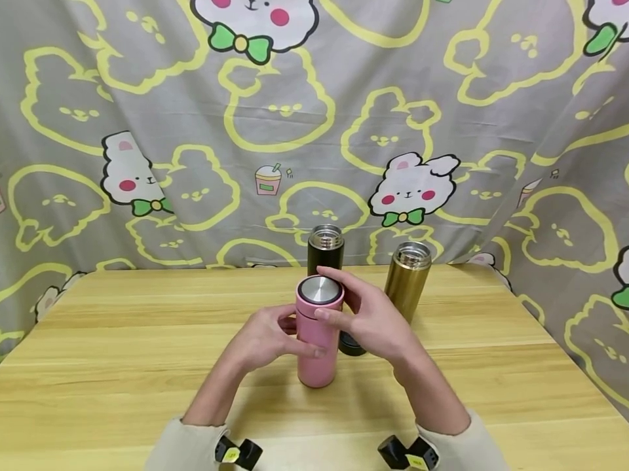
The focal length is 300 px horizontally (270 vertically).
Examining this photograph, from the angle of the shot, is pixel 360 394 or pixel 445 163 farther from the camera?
pixel 445 163

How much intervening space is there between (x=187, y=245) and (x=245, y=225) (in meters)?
0.145

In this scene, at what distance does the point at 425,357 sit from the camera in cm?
31.4

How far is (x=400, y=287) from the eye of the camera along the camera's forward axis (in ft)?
1.713

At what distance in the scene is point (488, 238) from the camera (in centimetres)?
65.7

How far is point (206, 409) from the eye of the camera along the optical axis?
1.127 ft

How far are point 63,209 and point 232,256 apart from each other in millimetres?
350

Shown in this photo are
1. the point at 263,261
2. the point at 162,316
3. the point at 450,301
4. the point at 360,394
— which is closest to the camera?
the point at 360,394

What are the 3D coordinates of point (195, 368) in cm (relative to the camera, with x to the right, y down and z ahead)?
(-19.8, 24.7, 50.9)

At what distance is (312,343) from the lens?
42.1cm

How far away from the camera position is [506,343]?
56.5cm

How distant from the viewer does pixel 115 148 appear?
1.880 feet

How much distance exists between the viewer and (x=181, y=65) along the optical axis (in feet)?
1.675

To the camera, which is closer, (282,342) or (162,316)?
(282,342)

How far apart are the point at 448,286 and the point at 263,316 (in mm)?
475

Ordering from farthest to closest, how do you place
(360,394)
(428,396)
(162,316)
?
1. (162,316)
2. (360,394)
3. (428,396)

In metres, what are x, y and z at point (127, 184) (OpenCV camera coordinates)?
(-0.375, -0.113, 0.614)

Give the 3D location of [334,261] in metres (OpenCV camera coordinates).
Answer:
(0.035, 0.051, 0.538)

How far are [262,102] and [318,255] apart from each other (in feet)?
1.055

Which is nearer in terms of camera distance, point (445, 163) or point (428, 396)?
point (428, 396)

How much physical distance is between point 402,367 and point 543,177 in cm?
48.9

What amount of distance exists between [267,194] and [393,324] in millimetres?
438

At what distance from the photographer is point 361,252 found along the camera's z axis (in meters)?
0.755
